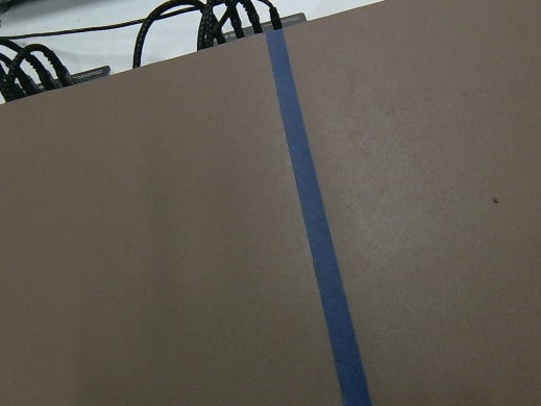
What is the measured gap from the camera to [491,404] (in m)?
0.171

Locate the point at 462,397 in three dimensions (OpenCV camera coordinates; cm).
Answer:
(6.9, 7.0, 17.4)

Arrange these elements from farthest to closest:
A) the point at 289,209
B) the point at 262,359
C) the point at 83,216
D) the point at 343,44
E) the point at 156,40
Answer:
the point at 156,40, the point at 343,44, the point at 83,216, the point at 289,209, the point at 262,359

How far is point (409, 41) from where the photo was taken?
25.7 cm

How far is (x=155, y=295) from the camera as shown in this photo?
8.50 inches

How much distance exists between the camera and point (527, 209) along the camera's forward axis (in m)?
0.202

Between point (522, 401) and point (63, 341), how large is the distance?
0.185 m

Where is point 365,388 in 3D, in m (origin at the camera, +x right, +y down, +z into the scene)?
(0.035, 0.069, 0.181)

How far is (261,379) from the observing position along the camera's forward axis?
0.624 ft

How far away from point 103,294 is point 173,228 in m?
0.043

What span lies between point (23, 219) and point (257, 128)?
0.130 metres

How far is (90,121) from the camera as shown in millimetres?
275

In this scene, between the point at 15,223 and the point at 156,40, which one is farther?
the point at 156,40

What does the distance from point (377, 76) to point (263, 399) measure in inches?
6.53

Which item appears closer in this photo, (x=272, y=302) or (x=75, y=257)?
(x=272, y=302)

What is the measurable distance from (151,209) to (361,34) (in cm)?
14.8

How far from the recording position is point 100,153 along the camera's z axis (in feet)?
0.858

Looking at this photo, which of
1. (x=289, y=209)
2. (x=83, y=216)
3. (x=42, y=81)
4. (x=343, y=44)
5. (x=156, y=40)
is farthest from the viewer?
(x=156, y=40)

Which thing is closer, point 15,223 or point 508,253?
point 508,253

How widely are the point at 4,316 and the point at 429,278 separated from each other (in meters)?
0.192

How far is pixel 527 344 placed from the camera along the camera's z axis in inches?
7.02

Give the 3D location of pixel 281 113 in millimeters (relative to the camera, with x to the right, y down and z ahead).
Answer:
(6, -47, 250)

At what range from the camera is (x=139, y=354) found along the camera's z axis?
0.672ft
